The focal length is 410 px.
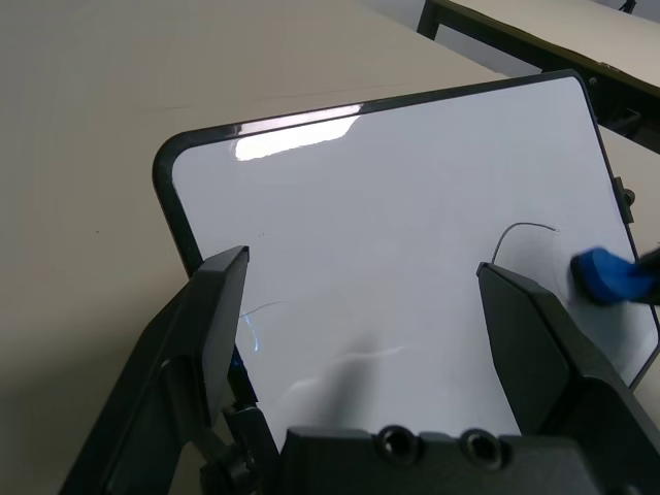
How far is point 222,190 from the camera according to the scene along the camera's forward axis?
116 mm

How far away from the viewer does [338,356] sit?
0.13 metres

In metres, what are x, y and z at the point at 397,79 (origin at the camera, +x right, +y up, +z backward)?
(0.083, 0.210, -0.498)

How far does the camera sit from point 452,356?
0.16m

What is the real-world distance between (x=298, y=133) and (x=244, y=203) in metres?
0.03

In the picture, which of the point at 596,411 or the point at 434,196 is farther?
the point at 434,196

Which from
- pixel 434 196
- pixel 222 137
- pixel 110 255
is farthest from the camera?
pixel 110 255

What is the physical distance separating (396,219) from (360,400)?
0.211 ft

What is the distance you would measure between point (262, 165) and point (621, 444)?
0.351 feet

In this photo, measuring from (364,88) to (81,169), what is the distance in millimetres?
306

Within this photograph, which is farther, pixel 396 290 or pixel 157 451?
pixel 396 290

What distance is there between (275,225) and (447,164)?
8.3 centimetres

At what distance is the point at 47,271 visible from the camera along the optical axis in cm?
23.0

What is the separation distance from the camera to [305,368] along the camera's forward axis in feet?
0.40

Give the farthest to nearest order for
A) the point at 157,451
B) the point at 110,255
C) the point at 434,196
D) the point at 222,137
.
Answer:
1. the point at 110,255
2. the point at 434,196
3. the point at 222,137
4. the point at 157,451

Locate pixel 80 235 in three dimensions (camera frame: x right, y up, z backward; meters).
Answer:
(-0.154, 0.009, -0.250)

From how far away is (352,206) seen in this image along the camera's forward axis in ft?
0.46

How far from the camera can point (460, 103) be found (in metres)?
0.18

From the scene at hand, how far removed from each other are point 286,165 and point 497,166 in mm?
109

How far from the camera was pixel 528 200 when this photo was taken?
0.20m

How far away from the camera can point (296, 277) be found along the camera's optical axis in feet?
0.41

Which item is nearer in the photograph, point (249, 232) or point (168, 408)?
point (168, 408)

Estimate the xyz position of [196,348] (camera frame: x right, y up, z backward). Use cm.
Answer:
(-2.5, -1.8, -7.7)
